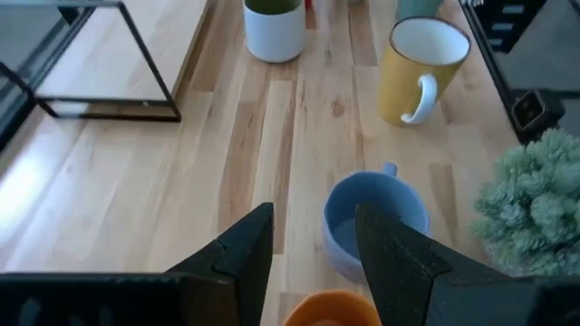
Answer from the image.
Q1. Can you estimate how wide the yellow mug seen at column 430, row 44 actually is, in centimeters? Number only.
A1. 8.2

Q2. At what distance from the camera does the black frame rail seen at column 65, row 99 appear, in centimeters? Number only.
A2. 40.6

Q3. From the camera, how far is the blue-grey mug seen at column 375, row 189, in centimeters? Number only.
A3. 28.3

